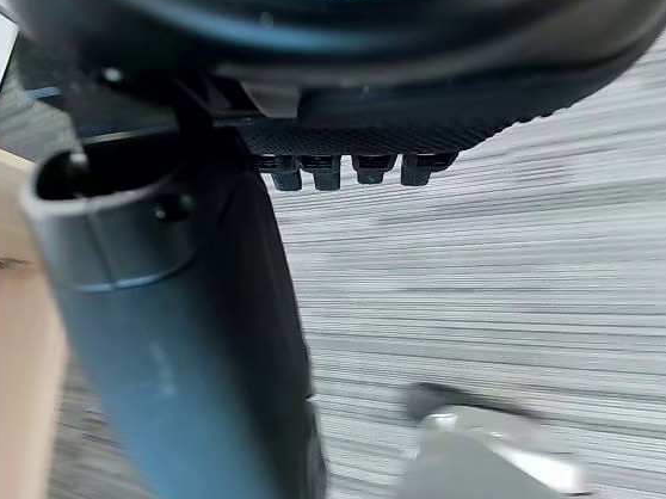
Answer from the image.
[request] Please verify whether the lens is less than 0.1 m from point <283, 420>. True or false?
[reply] True
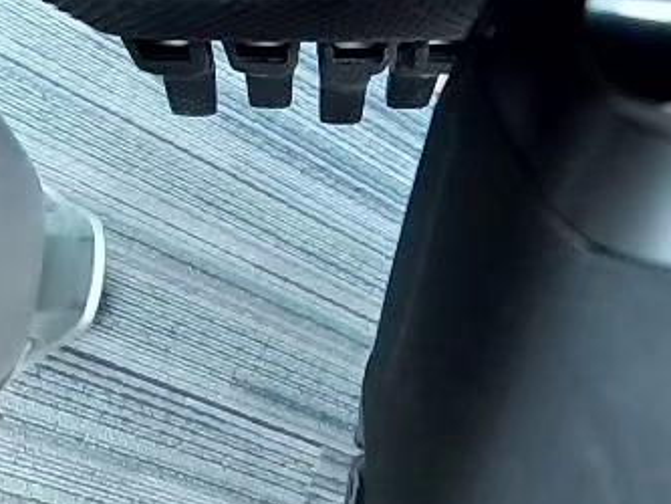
[request] Please verify whether the lens is less than 0.37 m from point <186, 337>. True or false?
[reply] False
